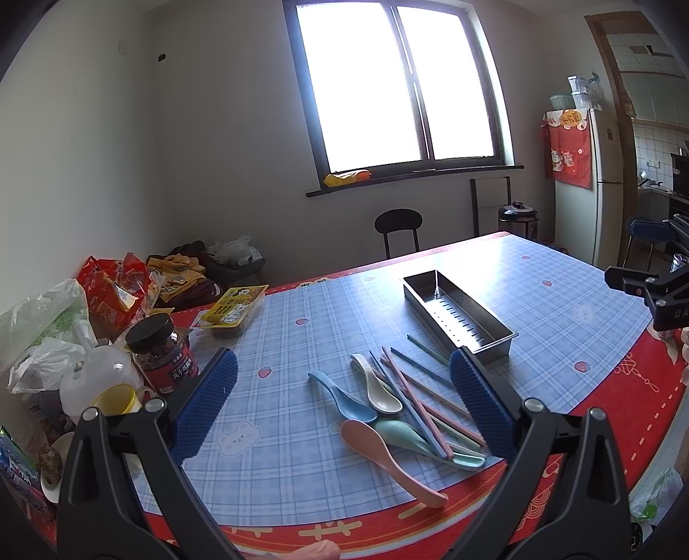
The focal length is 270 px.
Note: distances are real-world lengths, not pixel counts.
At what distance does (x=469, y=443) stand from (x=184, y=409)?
0.286 m

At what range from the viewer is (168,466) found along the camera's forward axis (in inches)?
1.58

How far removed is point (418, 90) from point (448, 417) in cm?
178.3

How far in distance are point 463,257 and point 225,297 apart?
661 millimetres

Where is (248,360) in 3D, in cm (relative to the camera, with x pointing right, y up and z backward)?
(-17.9, -15.7, -45.5)

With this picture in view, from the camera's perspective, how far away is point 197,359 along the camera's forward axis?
479 mm

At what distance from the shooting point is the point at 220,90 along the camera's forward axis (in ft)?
3.574

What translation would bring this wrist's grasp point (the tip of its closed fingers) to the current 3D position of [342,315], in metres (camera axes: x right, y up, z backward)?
(-0.003, -0.048, -0.419)

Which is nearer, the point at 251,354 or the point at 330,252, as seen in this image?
the point at 251,354

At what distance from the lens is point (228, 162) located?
4.061ft

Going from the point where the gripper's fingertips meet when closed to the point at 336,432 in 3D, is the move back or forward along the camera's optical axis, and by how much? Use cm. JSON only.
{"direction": "forward", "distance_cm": 15.8}

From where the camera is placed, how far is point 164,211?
1.138 m

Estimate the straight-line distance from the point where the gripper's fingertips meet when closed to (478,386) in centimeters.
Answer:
6.9

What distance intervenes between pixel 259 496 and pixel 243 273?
3.433 ft

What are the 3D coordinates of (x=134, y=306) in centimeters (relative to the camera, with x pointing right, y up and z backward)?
(-59.7, -8.5, -57.5)

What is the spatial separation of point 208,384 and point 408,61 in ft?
6.322

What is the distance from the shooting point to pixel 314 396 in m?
0.354

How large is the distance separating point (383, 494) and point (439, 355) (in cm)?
23.4

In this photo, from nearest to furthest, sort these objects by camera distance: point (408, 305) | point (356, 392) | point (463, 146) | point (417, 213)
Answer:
point (356, 392) → point (408, 305) → point (417, 213) → point (463, 146)

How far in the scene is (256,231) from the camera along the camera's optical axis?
4.525 feet

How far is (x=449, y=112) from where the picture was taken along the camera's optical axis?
1468 mm

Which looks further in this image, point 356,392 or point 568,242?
point 568,242

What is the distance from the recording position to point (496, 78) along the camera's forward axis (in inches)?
51.10

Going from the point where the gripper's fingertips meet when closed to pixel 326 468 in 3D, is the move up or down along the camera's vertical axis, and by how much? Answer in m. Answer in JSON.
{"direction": "down", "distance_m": 0.181}

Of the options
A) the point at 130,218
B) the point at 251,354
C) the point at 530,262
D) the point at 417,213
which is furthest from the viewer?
the point at 417,213

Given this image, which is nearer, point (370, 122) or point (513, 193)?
point (370, 122)

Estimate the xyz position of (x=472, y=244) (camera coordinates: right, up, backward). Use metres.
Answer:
(0.411, 0.102, -0.779)
